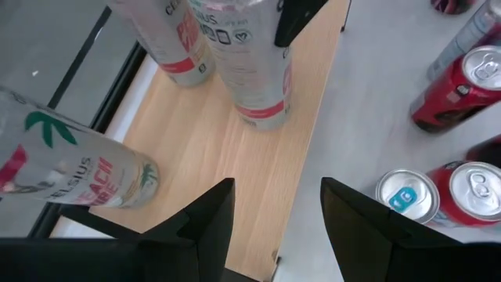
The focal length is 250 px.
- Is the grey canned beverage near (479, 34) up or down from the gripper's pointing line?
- up
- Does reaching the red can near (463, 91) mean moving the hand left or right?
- right
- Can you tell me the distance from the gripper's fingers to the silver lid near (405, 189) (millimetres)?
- 180 millimetres
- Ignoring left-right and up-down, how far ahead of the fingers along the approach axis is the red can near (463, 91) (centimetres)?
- 18.2 centimetres
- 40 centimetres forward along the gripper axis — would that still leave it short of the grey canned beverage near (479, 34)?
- no
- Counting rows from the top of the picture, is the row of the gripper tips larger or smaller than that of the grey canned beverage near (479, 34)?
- larger
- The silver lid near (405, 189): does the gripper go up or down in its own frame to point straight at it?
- down
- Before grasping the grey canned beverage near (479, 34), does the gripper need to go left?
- no
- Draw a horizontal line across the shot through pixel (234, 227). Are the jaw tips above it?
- yes
